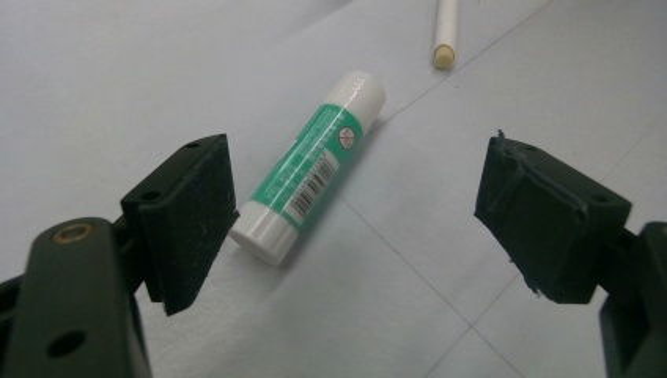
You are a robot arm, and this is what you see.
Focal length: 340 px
Question: Determine whether the green-and-white glue stick at pixel column 310, row 178 is positioned at a distance of less than 3 inches from the camera. True or false?
Answer: false

Question: Which lies at a shorter distance from the camera: the spot at column 191, row 205 or the spot at column 238, row 186?
Answer: the spot at column 191, row 205

Question: distance from camera to the spot at column 631, row 49?
Answer: Around 7.8 inches.

